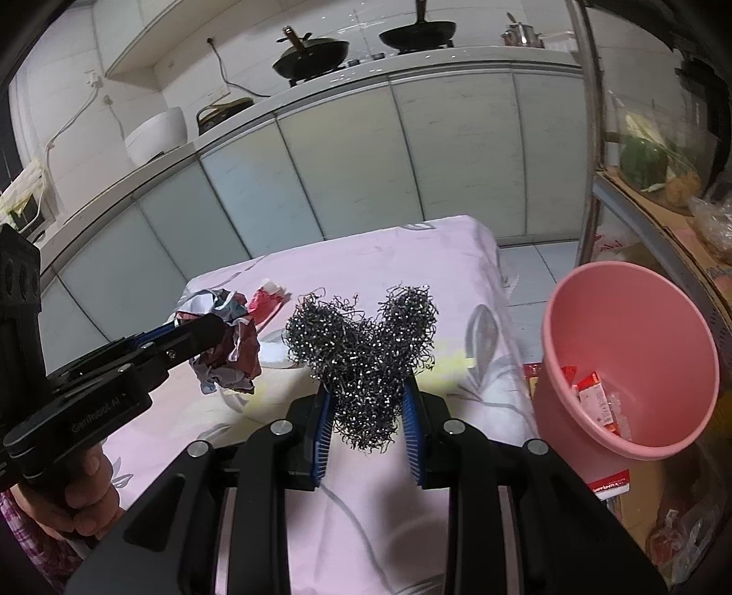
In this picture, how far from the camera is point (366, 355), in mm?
101
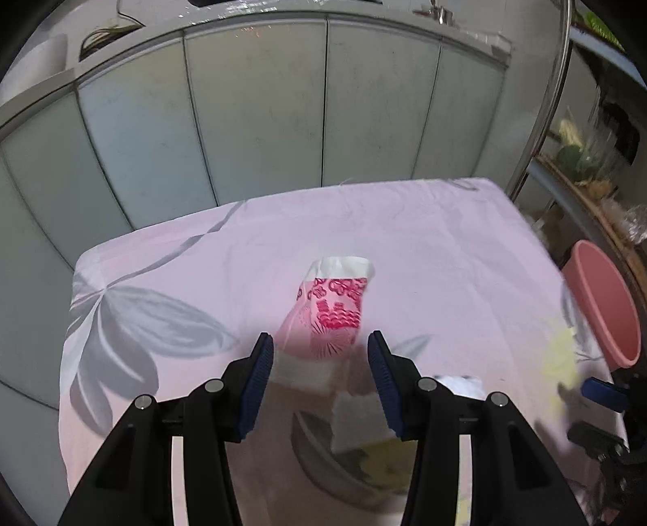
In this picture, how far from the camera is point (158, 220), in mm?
826
